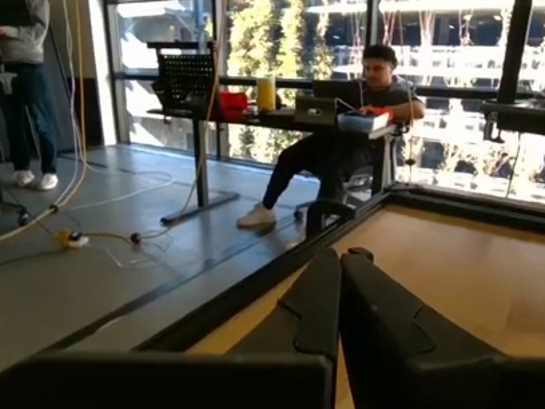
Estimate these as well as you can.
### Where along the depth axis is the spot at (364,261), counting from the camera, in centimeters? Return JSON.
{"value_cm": 9.5}

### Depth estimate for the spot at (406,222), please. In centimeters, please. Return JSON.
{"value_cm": 70.4}

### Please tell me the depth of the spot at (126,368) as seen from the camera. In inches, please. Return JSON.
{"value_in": 1.4}

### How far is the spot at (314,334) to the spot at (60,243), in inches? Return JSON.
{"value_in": 108.9}

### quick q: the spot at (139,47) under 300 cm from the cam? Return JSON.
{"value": false}

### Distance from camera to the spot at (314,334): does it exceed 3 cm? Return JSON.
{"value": true}

